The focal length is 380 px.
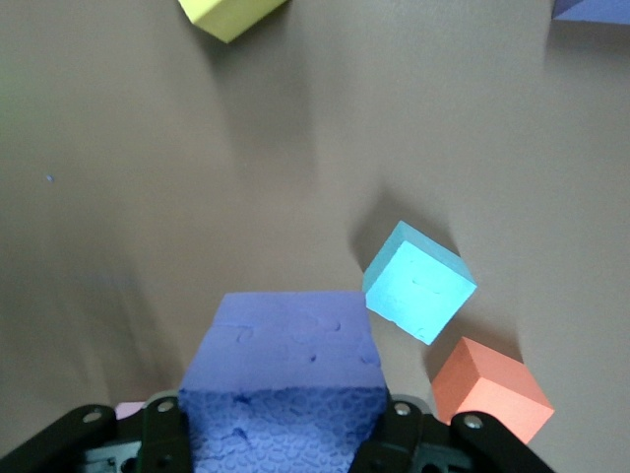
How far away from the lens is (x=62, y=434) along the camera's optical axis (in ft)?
0.321

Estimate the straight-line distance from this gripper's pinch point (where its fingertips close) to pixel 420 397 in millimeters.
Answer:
245

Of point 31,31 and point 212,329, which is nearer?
point 212,329

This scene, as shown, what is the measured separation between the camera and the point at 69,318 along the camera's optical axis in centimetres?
39.6

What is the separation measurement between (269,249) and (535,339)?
0.247 meters

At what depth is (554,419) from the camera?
35.2 cm

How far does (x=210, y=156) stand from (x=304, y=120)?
0.087 m

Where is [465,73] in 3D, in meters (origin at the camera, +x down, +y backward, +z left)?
(-0.124, -0.281, -0.109)

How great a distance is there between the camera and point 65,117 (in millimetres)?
334

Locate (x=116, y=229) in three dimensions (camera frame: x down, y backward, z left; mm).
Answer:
(-11, -358, 190)

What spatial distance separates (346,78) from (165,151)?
165 mm

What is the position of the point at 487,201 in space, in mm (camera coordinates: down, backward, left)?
(-31, -305, -136)

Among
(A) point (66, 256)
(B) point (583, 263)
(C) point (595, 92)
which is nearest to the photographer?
(C) point (595, 92)

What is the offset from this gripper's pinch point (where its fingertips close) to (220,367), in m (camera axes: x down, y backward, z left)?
(-0.025, 0.051, 0.019)

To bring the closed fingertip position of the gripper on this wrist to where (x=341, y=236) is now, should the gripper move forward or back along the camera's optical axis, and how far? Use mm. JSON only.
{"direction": "forward", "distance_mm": 166}

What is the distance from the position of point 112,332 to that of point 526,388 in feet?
1.278

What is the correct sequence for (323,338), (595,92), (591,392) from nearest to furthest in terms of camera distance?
1. (323,338)
2. (595,92)
3. (591,392)

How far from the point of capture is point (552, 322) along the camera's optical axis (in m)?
0.326

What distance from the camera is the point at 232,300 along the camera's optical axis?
0.502 ft

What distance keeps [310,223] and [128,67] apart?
199 millimetres

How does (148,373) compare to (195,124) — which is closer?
(195,124)

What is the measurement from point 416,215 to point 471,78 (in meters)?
0.110

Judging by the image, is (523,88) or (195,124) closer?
(523,88)

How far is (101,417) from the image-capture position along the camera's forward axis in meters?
0.106

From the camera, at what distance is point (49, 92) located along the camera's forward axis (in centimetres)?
32.9

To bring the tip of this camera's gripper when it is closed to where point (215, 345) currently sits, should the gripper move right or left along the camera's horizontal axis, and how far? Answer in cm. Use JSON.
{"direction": "left", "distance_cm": 2.3}

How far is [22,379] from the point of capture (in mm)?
429
